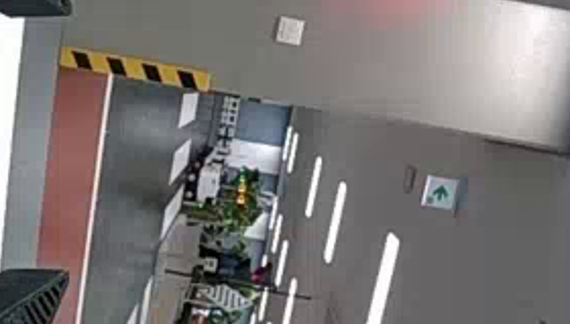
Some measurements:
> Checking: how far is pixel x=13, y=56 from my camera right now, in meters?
Approx. 0.454 meters
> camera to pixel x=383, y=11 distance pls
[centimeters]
Approx. 224.3 centimeters
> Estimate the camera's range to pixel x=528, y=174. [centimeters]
Approx. 274.2 centimeters
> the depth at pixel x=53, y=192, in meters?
Approx. 2.589 meters
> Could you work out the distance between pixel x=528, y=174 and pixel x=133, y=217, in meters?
Approx. 3.735 meters
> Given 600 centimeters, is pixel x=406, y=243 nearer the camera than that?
Yes
